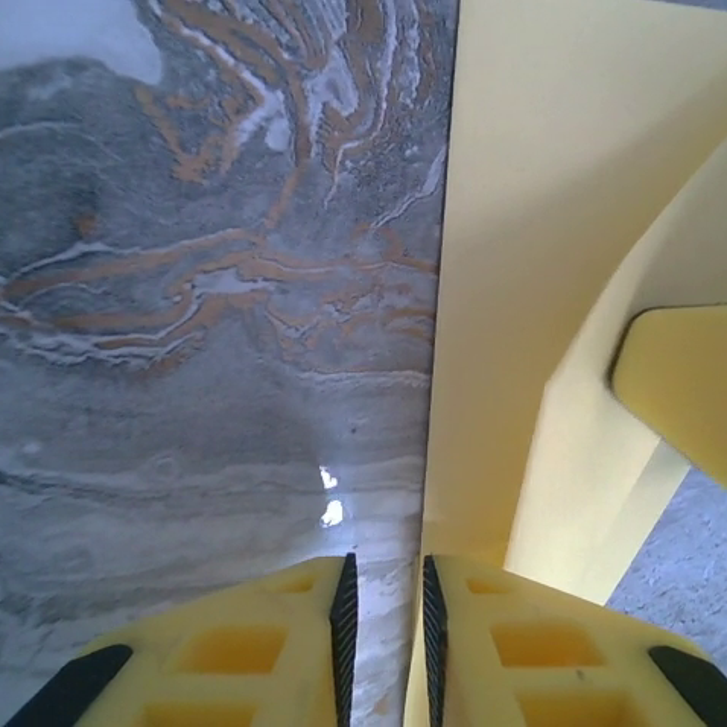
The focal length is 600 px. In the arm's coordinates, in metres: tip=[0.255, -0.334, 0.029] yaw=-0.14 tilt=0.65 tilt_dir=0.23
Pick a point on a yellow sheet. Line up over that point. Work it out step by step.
Yellow sheet: pixel (639, 140)
Where the gripper would land: (340, 546)
Offset right in the image: about 0.070 m
Offset up in the image: about 0.072 m
Image right, in the arm's axes = (cos(yaw), sin(yaw)) = (cos(-0.14), sin(-0.14)) = (0.990, -0.140)
Image up, in the arm's axes = (-sin(yaw), cos(yaw)) = (0.140, 0.990)
Move = offset right * image right + offset up * image up = 0.070 * (0.990, -0.140) + 0.072 * (0.140, 0.990) = (0.079, 0.061) m
New position = tip + move = (0.255, -0.334) + (0.079, 0.061) = (0.334, -0.273) m
Length of the move = sqrt(0.079^2 + 0.061^2) = 0.100 m
Lined up already (within 0.02 m)? 0.100 >= 0.02, so no
